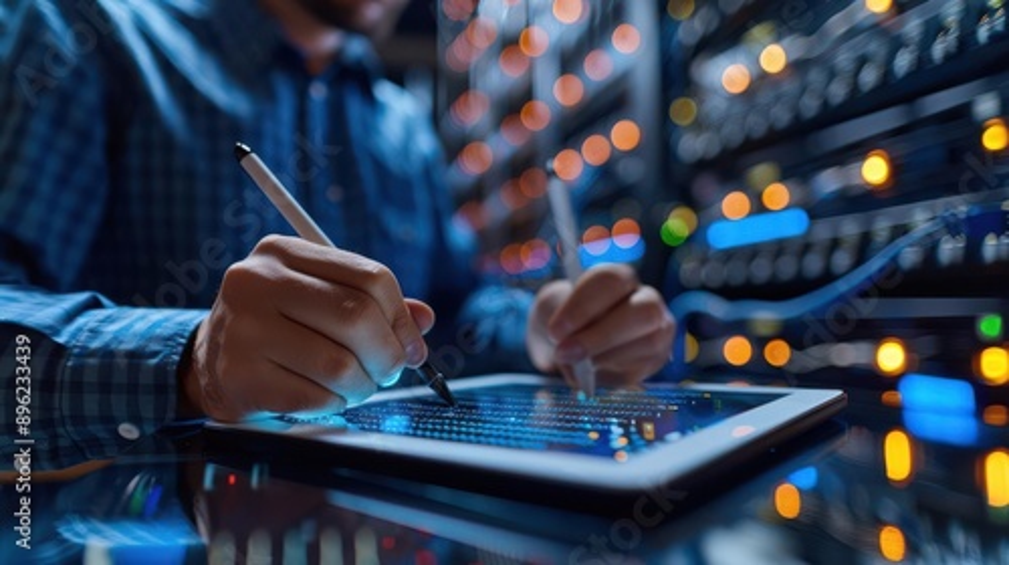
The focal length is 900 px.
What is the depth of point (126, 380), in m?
0.389
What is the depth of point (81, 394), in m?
0.399
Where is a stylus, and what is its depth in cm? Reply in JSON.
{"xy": [315, 237], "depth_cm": 39.2}
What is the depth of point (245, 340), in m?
0.349
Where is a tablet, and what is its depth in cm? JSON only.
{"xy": [545, 434], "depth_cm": 30.5}
